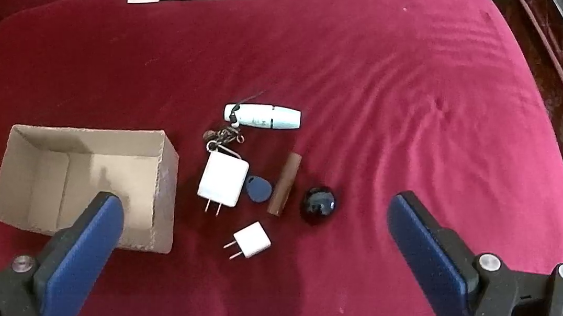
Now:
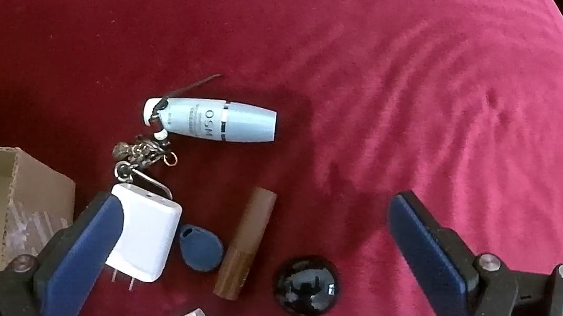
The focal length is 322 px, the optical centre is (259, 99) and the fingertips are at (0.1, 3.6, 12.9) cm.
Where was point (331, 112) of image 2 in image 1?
[331, 111]
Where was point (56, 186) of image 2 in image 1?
[172, 155]
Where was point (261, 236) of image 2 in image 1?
[293, 180]
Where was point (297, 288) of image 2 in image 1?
[313, 205]
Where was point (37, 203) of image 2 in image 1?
[167, 164]
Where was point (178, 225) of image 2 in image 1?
[246, 175]
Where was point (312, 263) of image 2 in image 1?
[321, 189]
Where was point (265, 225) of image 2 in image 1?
[295, 173]
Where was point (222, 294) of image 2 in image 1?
[272, 212]
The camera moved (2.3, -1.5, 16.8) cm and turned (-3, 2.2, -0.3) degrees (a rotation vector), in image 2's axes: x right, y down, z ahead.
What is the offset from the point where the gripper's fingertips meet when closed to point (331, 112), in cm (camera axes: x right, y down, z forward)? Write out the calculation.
Match in image 1: (331, 111)
Lens distortion: small
Corrected for the turn = (331, 111) rotated by (3, -2.2, 0.3) degrees = (318, 94)
Disparity in y = 94 − 112 = -18 px
Pixels from centre = 94 − 99 = -5 px
Depth = (focal length × move down − pixels from centre × move ahead) ÷ disparity = (322 × (-1.5) − (-5) × 16.8) ÷ (-18) = (-483 − (-84)) ÷ (-18) = -399 ÷ (-18) = 22.2 cm
Right of the camera = (x − centre x) × depth ÷ focal length = (331 − 259) × 22.2 ÷ 322 = 5.0 cm
Down from the camera = (y − centre y) × depth ÷ focal length = (112 − 99) × 22.2 ÷ 322 = 0.9 cm
From the fingertips = (right, down, depth) − fingertips = (5.0, 0.9, 22.2) − (0.1, 3.6, 12.9) = (4.9, -2.7, 9.3) cm
Between the fingers? no
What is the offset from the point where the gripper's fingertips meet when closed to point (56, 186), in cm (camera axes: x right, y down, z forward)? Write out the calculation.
Match in image 1: (172, 155)
Lens distortion: too large to triangulate
Depth ≈ 17.0 cm
Right of the camera ≈ -13.0 cm
Down from the camera ≈ 5.6 cm
From the fingertips = (right, down, depth) − fingertips = (-13.0, 5.6, 17.0) − (0.1, 3.6, 12.9) = (-13.1, 2.0, 4.1) cm
Between the fingers? no
